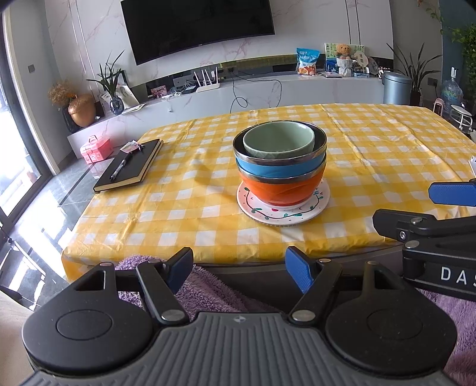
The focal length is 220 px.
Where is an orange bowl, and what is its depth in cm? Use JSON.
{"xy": [278, 193], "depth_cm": 28.1}
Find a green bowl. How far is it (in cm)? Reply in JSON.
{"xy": [278, 139], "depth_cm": 32.2}
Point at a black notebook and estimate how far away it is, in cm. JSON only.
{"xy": [133, 172], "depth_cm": 48.2}
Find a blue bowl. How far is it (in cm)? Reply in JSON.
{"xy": [286, 168], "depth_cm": 25.3}
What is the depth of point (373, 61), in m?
1.471
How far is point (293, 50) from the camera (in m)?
1.561
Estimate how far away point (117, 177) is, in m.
0.487
